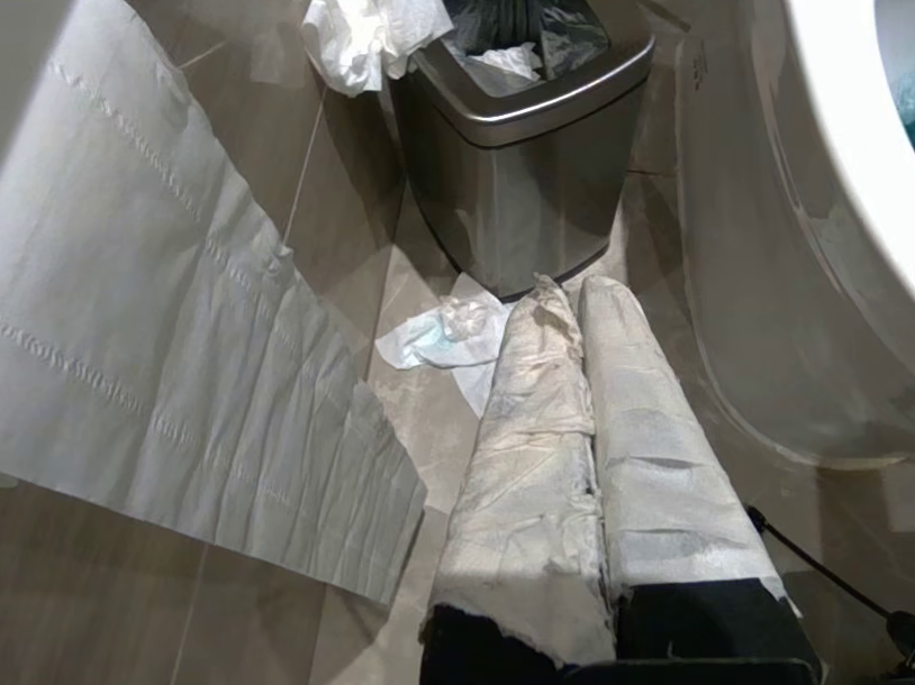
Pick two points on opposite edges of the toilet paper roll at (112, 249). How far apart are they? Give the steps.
True size: about 10.5 cm
Opposite edges: (41, 485), (170, 59)
Apparent size = sqrt((170 - 41)^2 + (485 - 59)^2) = 445 px
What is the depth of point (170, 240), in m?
0.194
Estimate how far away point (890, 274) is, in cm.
34.9
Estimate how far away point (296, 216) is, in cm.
55.5
